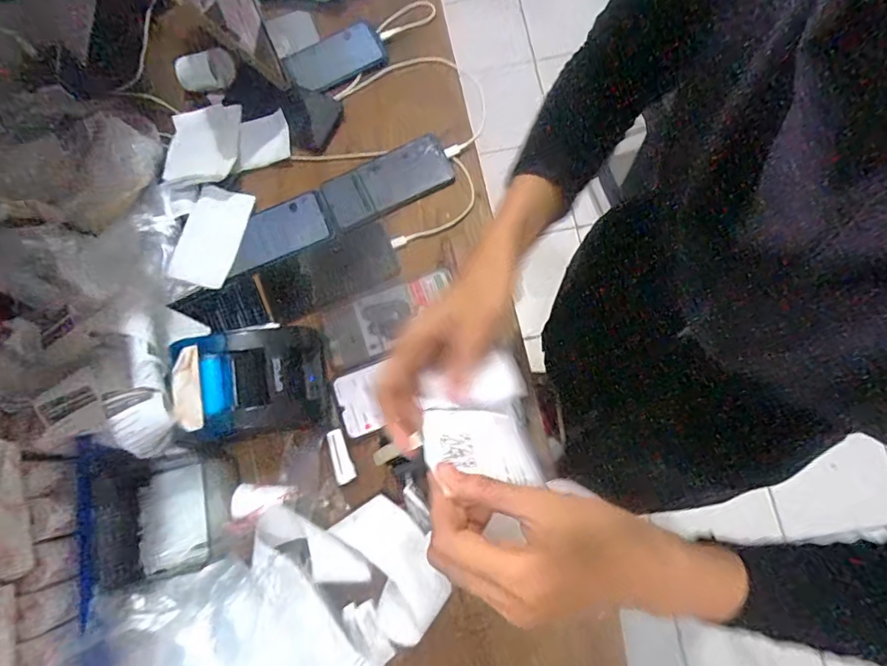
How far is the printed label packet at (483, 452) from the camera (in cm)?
29.6
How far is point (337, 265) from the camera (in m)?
0.642
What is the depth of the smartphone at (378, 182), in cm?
66.5
